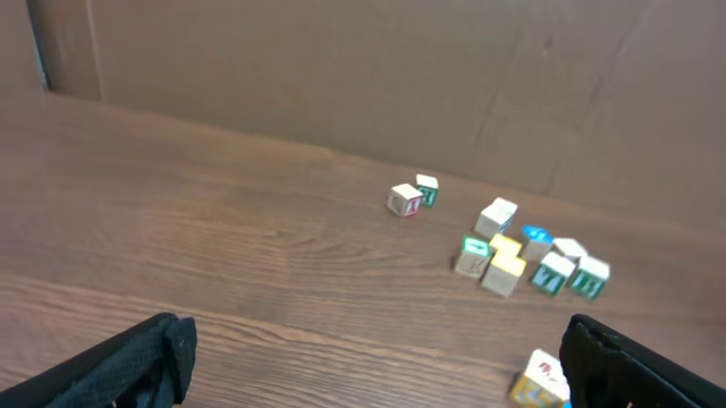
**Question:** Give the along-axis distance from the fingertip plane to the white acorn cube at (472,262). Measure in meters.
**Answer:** 0.253 m

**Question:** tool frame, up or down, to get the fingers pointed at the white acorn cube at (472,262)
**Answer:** down

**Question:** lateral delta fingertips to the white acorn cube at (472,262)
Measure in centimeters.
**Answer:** right: 11.5 cm

